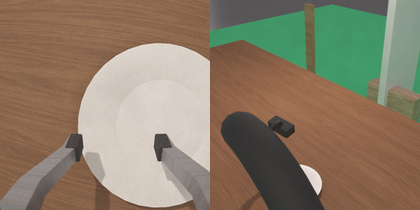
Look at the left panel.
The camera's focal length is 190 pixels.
Distance to the spot at pixel x=32, y=69 exceeds distance to the spot at pixel x=162, y=49 by how much in millimetres? Format: JSON
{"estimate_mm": 32}
Distance to the spot at pixel x=26, y=62 exceeds distance to the plate at x=151, y=107 by how much in millimetres? Format: JSON
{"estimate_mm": 28}
Estimate the camera's range to the spot at pixel x=47, y=146. Report lengths in millimetres. Format: JSON
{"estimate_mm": 189}
If I'm looking through this camera, how far away is the spot at pixel x=96, y=13 in millimetres? Format: JSON
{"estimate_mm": 197}
How far from the spot at pixel x=82, y=73 is the plate at x=151, y=107 in millimetres? Format: JSON
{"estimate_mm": 77}
What is the distance between the spot at pixel x=96, y=13 and the spot at pixel x=96, y=78, measured point to point in millimetres? Format: JSON
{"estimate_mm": 83}
